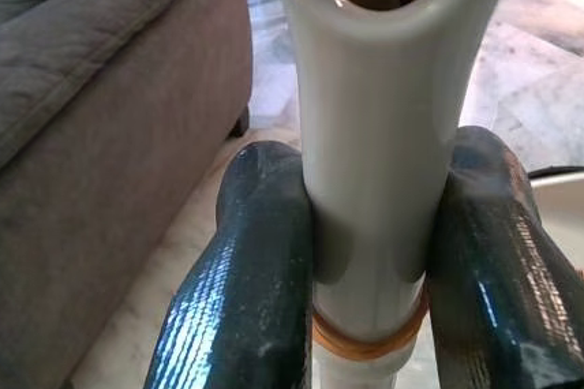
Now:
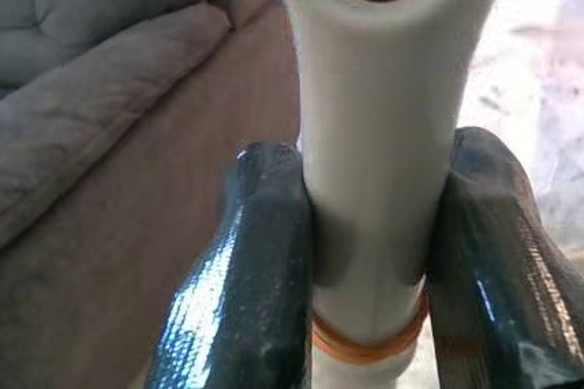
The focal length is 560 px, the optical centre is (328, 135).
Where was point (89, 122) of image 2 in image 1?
[50, 70]
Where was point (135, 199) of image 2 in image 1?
[99, 150]
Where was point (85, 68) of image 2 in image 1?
[40, 20]
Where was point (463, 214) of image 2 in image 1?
on the gripper
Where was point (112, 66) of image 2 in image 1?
[69, 17]
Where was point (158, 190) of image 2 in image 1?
[121, 141]
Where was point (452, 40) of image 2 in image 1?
on the gripper
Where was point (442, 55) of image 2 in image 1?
on the gripper
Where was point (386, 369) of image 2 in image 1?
on the gripper
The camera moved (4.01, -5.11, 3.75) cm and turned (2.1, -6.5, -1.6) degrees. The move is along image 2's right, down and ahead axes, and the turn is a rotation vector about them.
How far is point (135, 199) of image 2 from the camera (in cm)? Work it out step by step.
In image 1: (99, 150)
Lens distortion: small
Without the rotation = (99, 150) rotated by (-2.1, 6.5, 1.6) degrees = (169, 164)
Disparity in y = 164 - 199 = -35 px
Pixels from centre = 164 - 135 = 29 px
Depth = (focal length * move down - pixels from centre * move ahead) / disparity = (560 * (-5.11) - 29 * 3.75) / (-35) = (-2861.6 - 108.75) / (-35) = -2970.35 / (-35) = 84.9 cm
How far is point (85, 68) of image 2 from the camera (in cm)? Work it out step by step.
In image 1: (40, 20)
Lens distortion: small
Without the rotation = (40, 20) rotated by (-2.1, 6.5, 1.6) degrees = (121, 40)
Disparity in x = 121 - 85 = 36 px
Pixels from centre = 121 - 328 = -207 px
Depth = (focal length * move right - pixels from centre * move ahead) / disparity = (560 * 4.01 - (-207) * 3.75) / 36 = (2245.6 - (-776.25)) / 36 = 3021.85 / 36 = 83.9 cm
